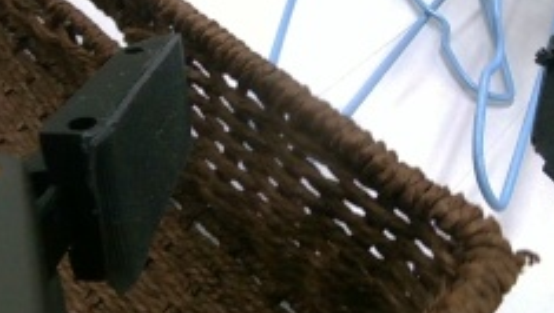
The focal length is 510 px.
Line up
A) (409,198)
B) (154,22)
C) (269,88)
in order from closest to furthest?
(409,198) < (269,88) < (154,22)

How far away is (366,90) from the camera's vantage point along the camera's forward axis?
0.299 m

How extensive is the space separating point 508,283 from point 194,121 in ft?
0.401

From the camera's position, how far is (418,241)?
0.133m

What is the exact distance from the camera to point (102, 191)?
7.9 centimetres

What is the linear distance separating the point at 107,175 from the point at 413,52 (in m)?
0.275

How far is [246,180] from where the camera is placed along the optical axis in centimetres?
18.2

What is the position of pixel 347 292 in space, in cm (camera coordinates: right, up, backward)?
(2.4, -4.6, -17.4)

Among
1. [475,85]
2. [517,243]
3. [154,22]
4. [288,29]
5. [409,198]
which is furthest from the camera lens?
[288,29]

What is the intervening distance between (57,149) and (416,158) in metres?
0.223

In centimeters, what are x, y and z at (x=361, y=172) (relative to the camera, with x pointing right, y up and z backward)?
(2.3, -0.4, -13.4)

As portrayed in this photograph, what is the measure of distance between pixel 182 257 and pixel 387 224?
4.77 inches

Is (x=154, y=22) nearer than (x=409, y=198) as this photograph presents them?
No

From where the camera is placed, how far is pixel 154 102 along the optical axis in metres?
0.094

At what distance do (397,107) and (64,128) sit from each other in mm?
240

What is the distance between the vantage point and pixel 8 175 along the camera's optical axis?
2.98 inches

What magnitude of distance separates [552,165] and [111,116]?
82 millimetres

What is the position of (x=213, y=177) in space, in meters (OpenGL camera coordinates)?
(-0.023, -0.008, -0.196)

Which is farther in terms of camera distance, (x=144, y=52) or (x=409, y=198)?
(x=409, y=198)

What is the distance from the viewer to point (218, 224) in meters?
0.238

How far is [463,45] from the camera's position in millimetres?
326

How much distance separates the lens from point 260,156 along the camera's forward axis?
6.66 inches
